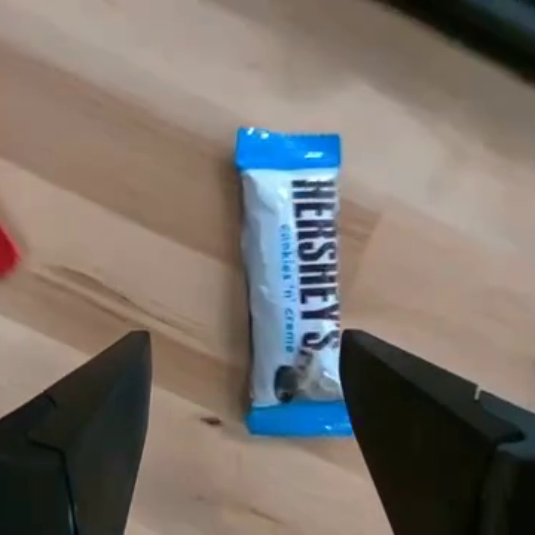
(1) Left or right of the gripper: the blue-and-white candy packet?
Solution: right
(2) fingertips to the blue-and-white candy packet, forward component along the approach axis only, in millimetres? Just the number.
Solution: 39
